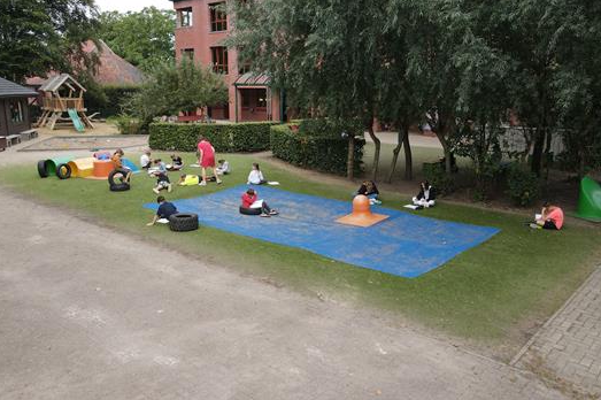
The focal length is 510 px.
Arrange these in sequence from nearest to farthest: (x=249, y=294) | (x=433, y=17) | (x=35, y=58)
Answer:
(x=249, y=294) → (x=433, y=17) → (x=35, y=58)

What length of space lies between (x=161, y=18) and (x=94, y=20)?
840 inches

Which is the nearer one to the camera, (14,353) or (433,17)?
(14,353)

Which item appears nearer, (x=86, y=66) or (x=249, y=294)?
(x=249, y=294)

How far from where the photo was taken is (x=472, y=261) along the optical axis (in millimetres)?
10696

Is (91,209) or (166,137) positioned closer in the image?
(91,209)

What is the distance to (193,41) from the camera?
42.2 m

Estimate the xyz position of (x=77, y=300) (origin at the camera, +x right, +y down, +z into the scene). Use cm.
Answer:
(-381, 172, 871)

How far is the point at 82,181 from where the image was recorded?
60.2 ft

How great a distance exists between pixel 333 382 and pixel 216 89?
28.8 m

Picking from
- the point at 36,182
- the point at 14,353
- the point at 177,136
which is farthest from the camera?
the point at 177,136

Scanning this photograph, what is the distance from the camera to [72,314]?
8.19m

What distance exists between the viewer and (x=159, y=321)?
26.1 ft

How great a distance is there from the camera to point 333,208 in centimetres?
1496

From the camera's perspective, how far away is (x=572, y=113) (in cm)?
1411

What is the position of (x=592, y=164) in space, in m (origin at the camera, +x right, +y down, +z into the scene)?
(8.55, -1.03, 14.75)

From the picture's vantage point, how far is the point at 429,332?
25.2 ft

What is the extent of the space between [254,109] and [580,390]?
37.0 metres

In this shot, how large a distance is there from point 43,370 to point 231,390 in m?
2.50

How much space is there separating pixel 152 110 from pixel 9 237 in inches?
759

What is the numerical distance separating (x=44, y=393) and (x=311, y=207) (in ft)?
32.3

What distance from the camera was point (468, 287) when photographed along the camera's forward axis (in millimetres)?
9338

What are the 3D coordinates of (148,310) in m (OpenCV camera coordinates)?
(-2.48, 1.81, 8.33)
